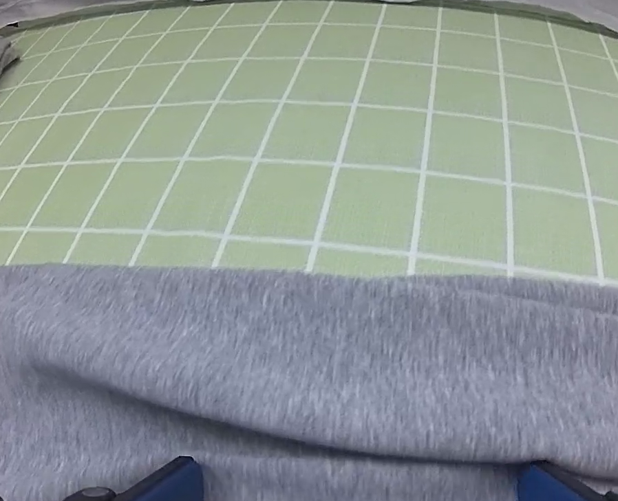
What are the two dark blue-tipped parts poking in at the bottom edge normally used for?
Gripping and holding things

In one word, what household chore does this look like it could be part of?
Laundry

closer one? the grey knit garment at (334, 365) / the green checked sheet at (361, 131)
grey knit garment

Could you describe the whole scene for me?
A soft grey piece of fabric with a few creases lies across the lower part of the view. Behind it is a light green surface with a grid of white lines. Two dark blue gripper tips show at the bottom edge.

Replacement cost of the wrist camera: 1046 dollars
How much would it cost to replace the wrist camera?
Replacing the wrist camera would cost 1046 dollars.

